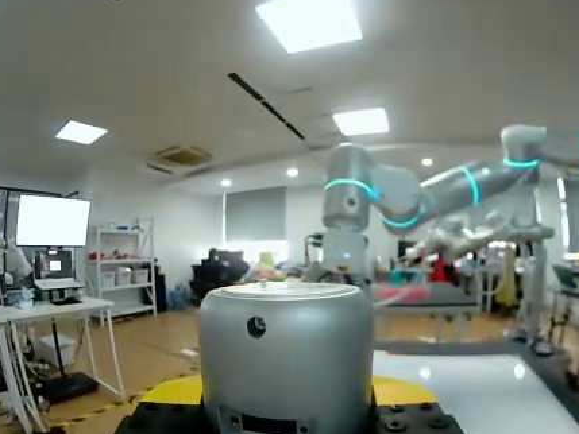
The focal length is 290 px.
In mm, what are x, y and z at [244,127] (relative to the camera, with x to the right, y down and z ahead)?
(-558, -1145, 3473)

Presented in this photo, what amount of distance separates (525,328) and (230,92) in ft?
11.357

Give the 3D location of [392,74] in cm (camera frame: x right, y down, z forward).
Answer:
(93.1, -135.6, 231.3)

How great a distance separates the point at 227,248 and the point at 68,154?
3.737 meters

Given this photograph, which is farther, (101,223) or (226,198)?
(226,198)

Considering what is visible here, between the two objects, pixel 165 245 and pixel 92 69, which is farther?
pixel 165 245

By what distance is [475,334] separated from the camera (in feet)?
8.772

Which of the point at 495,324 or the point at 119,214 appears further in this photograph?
the point at 119,214

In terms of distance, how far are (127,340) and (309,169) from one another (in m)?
3.851

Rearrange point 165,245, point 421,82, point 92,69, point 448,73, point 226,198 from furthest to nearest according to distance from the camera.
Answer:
1. point 226,198
2. point 165,245
3. point 421,82
4. point 448,73
5. point 92,69

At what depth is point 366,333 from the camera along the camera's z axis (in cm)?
7.8

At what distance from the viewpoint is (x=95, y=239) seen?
3928 millimetres

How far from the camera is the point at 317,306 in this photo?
72 millimetres

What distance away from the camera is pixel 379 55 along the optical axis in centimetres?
206.5

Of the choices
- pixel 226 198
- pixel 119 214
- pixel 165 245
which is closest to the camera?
pixel 119 214

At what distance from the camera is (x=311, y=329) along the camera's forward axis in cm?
6.8

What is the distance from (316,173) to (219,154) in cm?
173.5

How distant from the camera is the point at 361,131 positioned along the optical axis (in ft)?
11.596

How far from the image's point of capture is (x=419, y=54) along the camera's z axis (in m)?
1.958

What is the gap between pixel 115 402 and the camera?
1441 mm

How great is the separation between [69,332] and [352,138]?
4.764m

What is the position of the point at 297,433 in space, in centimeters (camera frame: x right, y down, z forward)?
(0.2, 5.7, 6.0)

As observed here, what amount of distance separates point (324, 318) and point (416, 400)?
0.144 feet
